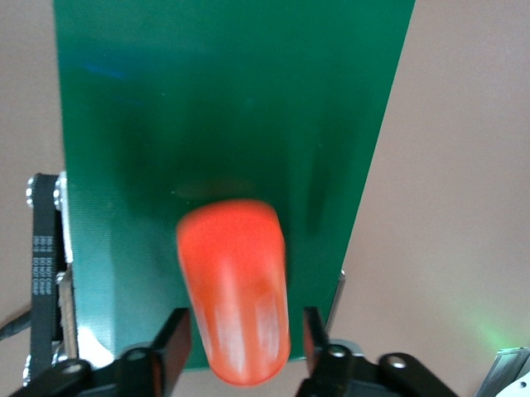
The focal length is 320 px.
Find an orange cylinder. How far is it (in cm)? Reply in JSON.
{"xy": [230, 244], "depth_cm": 13.3}
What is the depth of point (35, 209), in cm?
17.0
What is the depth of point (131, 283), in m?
0.168
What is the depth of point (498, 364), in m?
0.427
